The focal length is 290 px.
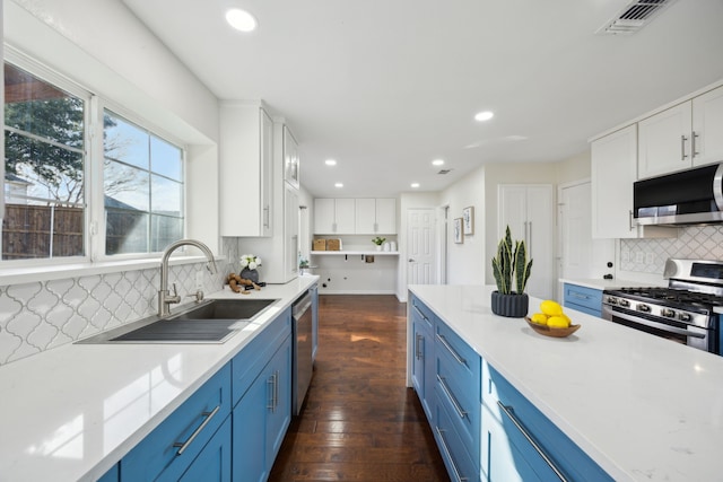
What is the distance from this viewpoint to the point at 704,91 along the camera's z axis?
204 centimetres

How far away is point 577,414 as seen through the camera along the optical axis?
2.03 feet

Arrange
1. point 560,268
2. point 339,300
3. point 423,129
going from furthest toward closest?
point 339,300 → point 560,268 → point 423,129

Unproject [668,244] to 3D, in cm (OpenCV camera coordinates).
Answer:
(280, 3, 262)

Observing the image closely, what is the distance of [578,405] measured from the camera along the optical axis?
65 cm

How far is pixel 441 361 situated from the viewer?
1.59m

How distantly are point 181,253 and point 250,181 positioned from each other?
2.33ft

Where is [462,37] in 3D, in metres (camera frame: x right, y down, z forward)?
(0.54, -1.08, 1.52)

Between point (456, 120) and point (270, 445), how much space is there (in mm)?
2727

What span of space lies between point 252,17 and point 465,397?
79.0 inches

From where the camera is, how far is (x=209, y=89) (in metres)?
2.04

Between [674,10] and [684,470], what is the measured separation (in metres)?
1.98

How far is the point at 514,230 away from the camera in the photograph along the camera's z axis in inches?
154

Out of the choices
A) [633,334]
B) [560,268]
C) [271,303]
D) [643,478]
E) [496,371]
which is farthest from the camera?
[560,268]

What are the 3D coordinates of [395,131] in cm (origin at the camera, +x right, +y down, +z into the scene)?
(34, -108, 281)

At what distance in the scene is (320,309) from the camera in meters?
5.29

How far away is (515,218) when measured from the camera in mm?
3904

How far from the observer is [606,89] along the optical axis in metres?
2.05

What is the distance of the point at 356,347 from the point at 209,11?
10.4 ft

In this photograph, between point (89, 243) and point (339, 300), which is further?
point (339, 300)

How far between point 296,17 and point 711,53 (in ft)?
7.75

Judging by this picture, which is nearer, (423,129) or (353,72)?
(353,72)
